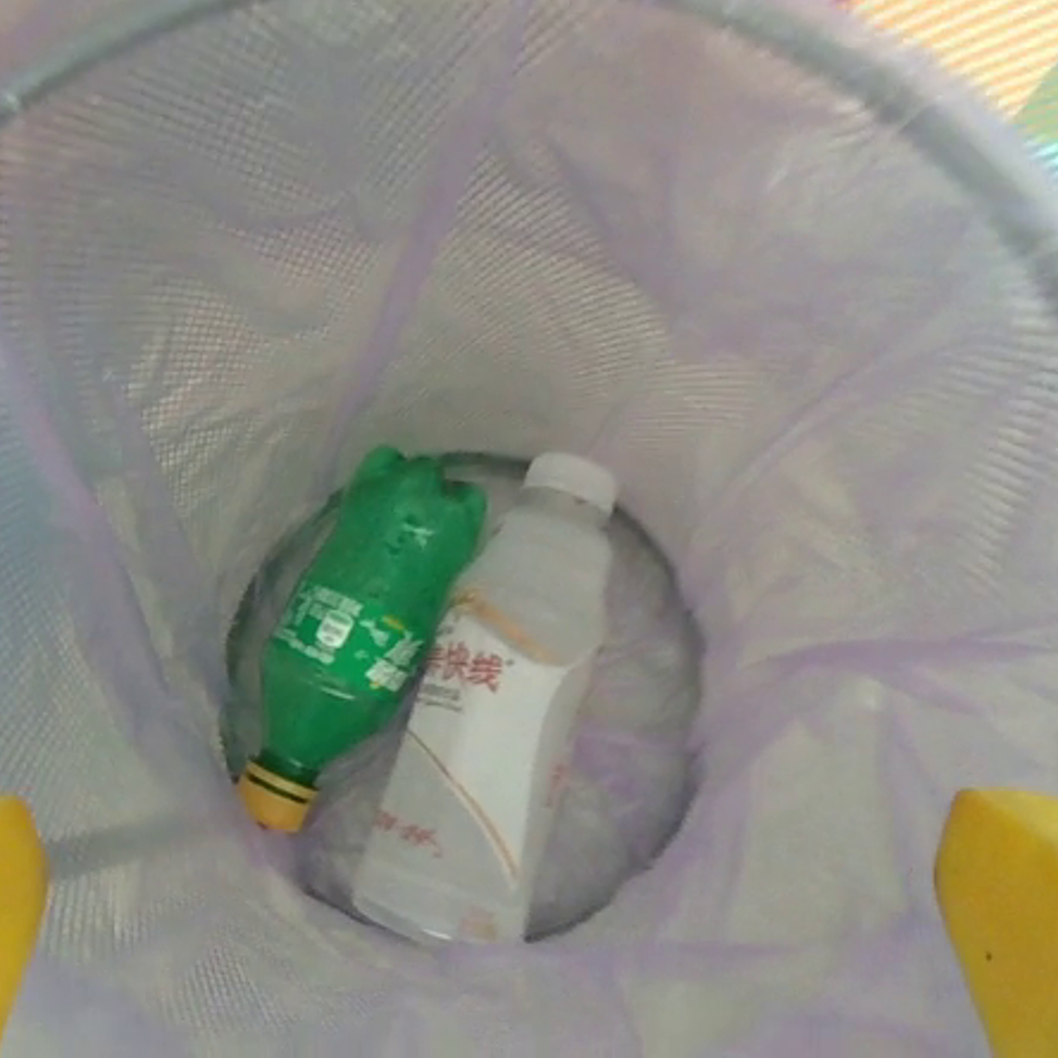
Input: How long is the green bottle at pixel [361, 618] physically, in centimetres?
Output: 15.9
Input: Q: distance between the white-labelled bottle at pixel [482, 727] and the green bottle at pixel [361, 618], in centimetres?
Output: 6.9
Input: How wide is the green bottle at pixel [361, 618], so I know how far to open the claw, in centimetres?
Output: 6.5
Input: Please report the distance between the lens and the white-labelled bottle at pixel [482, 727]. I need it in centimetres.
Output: 37.9
